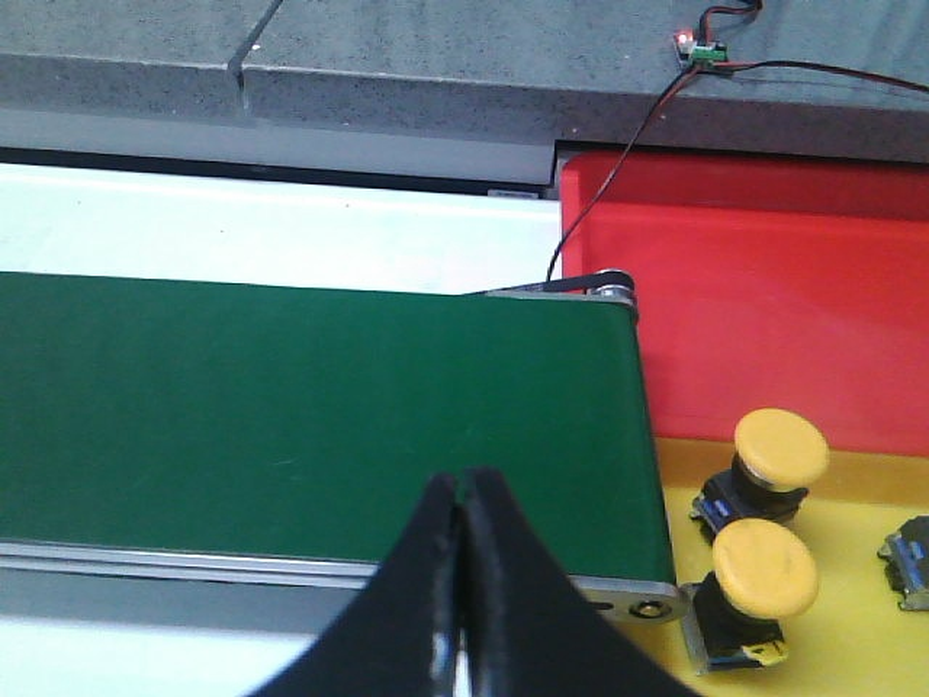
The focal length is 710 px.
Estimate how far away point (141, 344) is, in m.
0.344
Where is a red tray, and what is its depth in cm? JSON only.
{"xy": [778, 269], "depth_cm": 48.8}
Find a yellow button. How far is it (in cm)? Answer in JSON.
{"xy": [762, 565], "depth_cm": 26.4}
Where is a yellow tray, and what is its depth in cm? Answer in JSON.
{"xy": [857, 645], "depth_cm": 31.7}
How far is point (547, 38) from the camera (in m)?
0.522
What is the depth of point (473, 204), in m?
0.543
